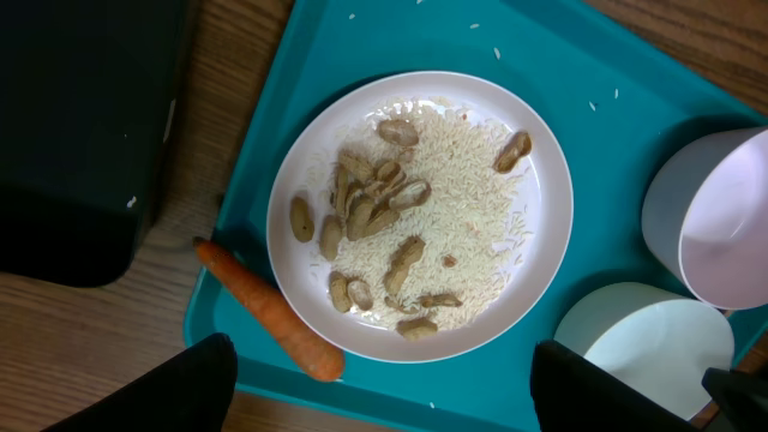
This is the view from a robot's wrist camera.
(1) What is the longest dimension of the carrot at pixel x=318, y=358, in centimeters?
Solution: roughly 12.4 cm
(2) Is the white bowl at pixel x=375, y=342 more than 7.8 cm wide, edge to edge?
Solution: yes
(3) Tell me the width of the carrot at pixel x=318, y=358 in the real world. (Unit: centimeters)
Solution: roughly 1.9 cm
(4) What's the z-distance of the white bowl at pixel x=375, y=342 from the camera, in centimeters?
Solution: roughly 26.2 cm
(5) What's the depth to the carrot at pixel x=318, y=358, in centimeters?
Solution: roughly 24.5 cm
